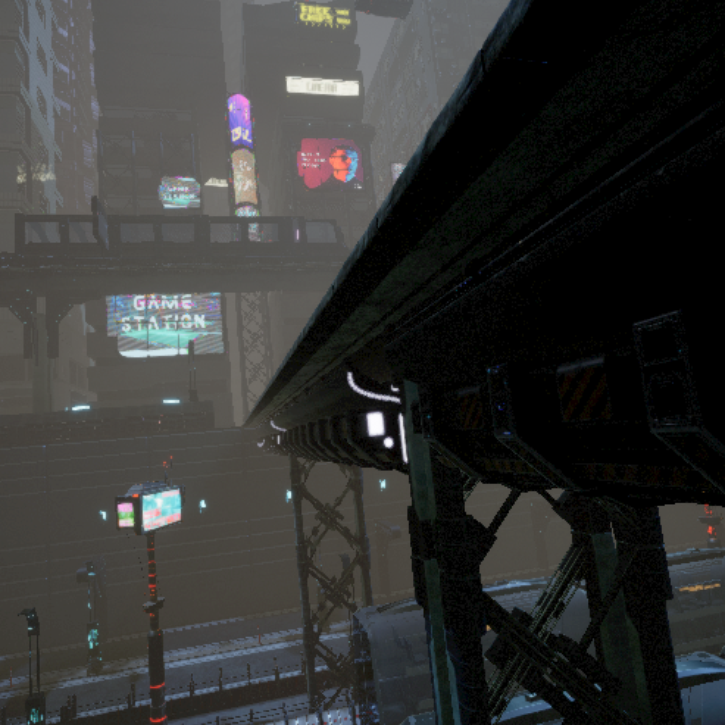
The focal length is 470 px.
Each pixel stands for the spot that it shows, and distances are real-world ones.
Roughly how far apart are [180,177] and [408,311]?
143 feet

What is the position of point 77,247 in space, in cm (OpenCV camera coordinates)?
(-1935, -768, 3054)

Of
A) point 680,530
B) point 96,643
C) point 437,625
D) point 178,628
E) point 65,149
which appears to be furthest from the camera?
point 65,149

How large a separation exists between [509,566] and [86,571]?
92.0 ft

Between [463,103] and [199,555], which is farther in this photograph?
[199,555]

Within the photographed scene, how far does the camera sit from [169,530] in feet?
93.5

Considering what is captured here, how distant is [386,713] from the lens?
1553 cm

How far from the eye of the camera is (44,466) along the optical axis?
27129mm

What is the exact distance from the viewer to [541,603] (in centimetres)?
689

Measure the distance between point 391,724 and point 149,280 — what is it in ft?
98.7

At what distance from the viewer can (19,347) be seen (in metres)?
40.9

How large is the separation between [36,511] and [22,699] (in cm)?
1034

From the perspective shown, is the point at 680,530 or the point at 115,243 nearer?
the point at 115,243

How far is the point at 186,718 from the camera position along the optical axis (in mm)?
17949

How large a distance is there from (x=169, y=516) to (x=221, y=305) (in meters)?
27.1

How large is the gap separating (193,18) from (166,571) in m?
51.1

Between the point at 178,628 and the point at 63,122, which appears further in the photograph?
the point at 63,122

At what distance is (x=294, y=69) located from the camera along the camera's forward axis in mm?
48930

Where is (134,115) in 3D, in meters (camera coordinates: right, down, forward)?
(-22.18, -23.71, 44.74)

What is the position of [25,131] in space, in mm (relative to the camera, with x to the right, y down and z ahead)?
(-35007, -23796, 46944)

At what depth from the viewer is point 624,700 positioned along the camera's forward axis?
6.62 m

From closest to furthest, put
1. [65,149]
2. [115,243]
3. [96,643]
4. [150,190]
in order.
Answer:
[96,643]
[115,243]
[150,190]
[65,149]

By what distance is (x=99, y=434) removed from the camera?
94.9 feet
